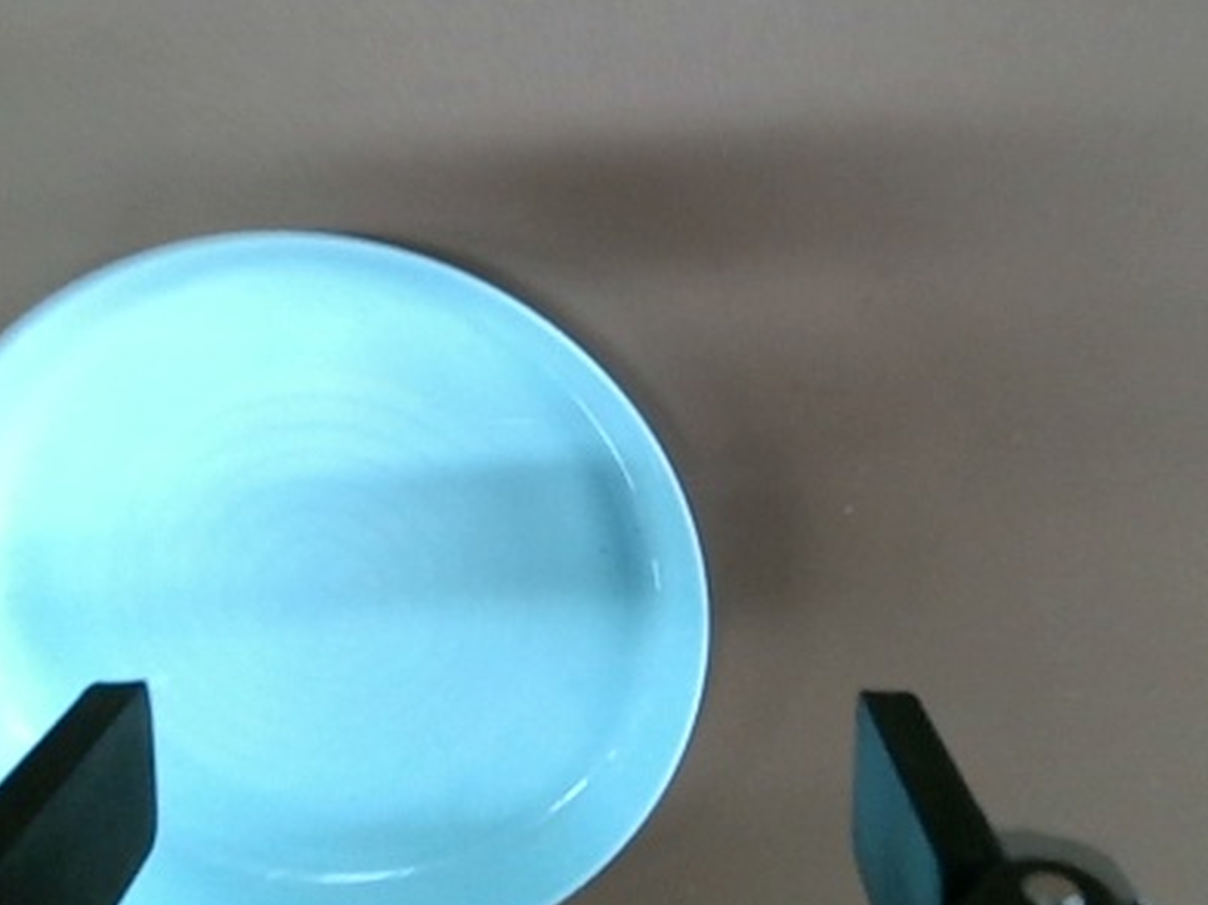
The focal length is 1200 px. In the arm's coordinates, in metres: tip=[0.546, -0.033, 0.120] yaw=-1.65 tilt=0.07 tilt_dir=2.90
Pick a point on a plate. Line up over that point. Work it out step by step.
Plate: at (304, 597)
Going straight down, the gripper lands at: (549, 445)
Gap right in the picture ≈ -0.060 m
Gap up in the picture ≈ -0.039 m
Picture right, in the arm's axes = (cos(yaw), sin(yaw)) = (cos(-1.65), sin(-1.65)) = (-0.079, -0.997)
Picture up, in the arm's axes = (-sin(yaw), cos(yaw)) = (0.997, -0.079)
Move = gap right * picture right + gap up * picture up = -0.060 * (-0.079, -0.997) + (-0.039) * (0.997, -0.079) = (-0.034, 0.063) m
New position = tip + move = (0.546, -0.033) + (-0.034, 0.063) = (0.512, 0.030) m
Length of the move = sqrt((-0.034)^2 + 0.063^2) = 0.072 m
Lined up to begin with (within 0.02 m)? 0.072 >= 0.02, so no
